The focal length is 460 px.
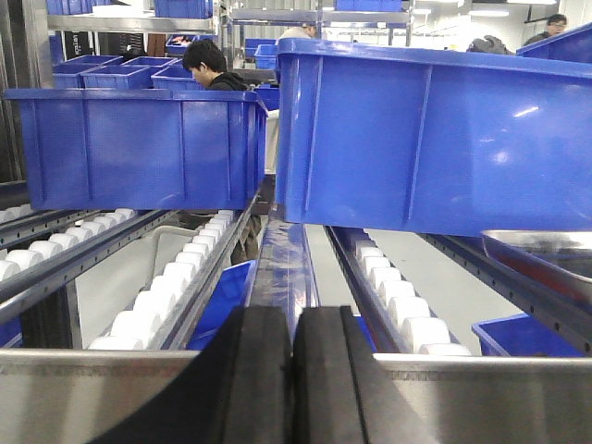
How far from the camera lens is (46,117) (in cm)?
64.7

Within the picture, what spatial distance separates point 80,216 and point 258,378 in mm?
674

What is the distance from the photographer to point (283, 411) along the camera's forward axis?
7.1 cm

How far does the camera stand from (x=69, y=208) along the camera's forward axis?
0.680 meters

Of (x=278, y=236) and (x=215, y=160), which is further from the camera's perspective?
(x=215, y=160)

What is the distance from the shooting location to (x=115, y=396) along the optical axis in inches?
6.51

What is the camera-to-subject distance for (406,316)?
0.994 ft

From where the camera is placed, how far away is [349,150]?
1.445 ft

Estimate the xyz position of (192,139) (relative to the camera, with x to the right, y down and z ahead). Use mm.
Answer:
(-133, -92, 666)

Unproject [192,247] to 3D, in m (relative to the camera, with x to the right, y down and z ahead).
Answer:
(-0.094, 0.047, 0.472)

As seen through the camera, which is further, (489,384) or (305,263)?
(305,263)

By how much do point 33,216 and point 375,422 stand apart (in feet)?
2.228

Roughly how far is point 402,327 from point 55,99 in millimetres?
568

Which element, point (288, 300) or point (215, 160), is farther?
point (215, 160)

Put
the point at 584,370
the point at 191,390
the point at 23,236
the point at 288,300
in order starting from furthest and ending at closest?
the point at 23,236 > the point at 288,300 > the point at 584,370 > the point at 191,390

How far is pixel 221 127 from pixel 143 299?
39.3 cm

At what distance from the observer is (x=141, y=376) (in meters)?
0.164

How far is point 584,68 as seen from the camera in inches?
15.87

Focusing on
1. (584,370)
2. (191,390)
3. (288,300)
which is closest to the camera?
(191,390)

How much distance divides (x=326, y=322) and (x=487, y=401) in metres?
0.103

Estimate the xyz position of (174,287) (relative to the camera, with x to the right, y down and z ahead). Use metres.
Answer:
(-0.086, 0.067, 0.357)

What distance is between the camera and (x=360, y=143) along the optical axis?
1.438 feet

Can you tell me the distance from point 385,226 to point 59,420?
347 millimetres
